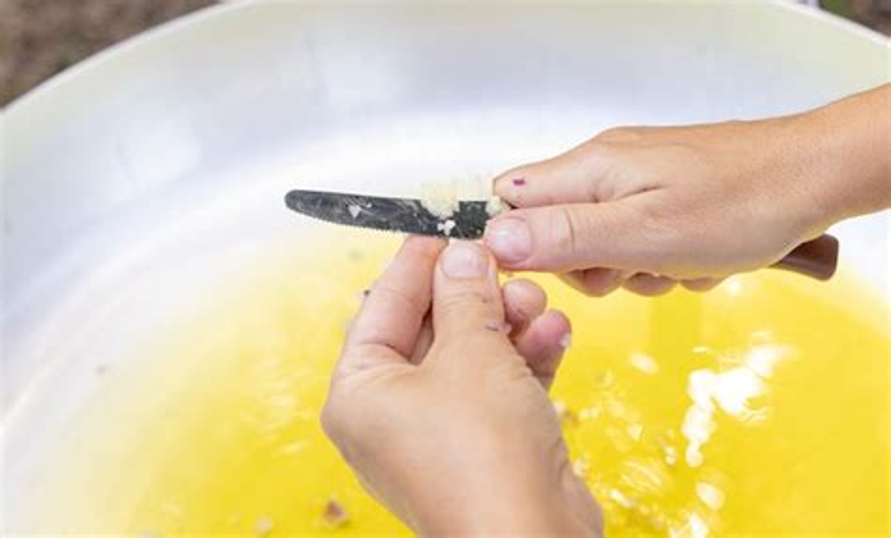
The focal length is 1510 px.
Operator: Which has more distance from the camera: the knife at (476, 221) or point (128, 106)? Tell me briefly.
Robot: Point (128, 106) is the more distant one.
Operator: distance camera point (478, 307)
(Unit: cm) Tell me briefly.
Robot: Its depth is about 52 cm.
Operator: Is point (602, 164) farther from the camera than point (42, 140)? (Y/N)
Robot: N
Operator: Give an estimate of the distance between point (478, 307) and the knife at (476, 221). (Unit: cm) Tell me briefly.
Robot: It's about 6 cm.
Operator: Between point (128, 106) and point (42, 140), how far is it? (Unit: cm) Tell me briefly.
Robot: Somewhere around 5 cm.
